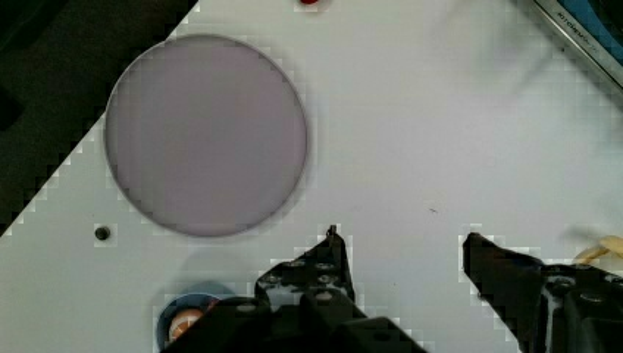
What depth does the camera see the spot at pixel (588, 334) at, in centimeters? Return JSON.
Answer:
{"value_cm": 9.4}
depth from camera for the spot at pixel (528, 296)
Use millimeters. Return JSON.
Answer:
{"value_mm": 133}
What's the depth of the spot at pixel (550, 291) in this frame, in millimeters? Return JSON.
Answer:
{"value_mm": 120}
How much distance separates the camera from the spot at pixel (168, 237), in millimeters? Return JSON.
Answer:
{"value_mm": 535}
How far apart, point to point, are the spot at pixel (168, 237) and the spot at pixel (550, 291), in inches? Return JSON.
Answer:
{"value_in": 18.9}
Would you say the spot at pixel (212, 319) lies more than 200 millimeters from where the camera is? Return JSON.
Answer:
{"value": false}
